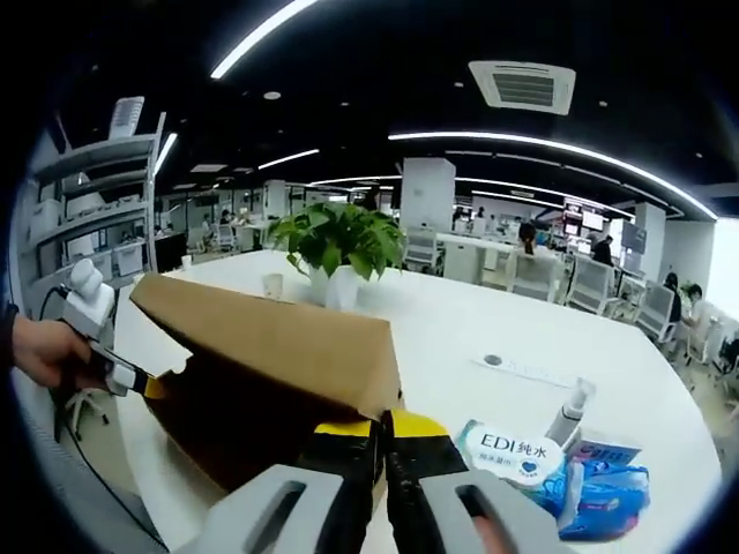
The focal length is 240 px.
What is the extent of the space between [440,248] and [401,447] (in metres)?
3.345

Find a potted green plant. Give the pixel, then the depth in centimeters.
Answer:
[335, 248], 55.4 centimeters

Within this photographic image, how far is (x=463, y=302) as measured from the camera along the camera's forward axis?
0.794 metres

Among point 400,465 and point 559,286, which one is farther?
point 559,286

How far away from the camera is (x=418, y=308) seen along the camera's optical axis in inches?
28.28

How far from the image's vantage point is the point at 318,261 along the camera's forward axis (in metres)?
0.613

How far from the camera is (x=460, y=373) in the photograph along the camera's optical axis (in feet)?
1.385

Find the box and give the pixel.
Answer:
[266, 346]

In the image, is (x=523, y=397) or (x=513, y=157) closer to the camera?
(x=523, y=397)

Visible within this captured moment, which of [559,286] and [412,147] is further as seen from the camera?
[412,147]

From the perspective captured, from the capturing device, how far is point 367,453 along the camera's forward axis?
2.85 inches

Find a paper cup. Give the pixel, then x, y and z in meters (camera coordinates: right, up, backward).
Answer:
(273, 286), at (-0.321, 0.031, -0.673)

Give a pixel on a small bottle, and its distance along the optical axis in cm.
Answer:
(572,410), 19.5 cm

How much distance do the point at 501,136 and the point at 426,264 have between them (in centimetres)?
246.3

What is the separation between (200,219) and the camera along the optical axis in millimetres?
4439

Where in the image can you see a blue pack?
(599,486)

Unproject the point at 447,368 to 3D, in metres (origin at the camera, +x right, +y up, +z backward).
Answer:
(0.124, -0.135, -0.437)

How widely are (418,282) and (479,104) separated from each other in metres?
3.144

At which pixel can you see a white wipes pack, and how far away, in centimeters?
[508,451], 18.3 centimeters

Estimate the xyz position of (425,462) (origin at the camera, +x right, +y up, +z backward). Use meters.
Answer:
(0.014, -0.053, -0.064)

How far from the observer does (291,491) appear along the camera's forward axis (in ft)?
0.165

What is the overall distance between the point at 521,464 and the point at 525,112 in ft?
12.311

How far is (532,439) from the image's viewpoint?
7.52 inches
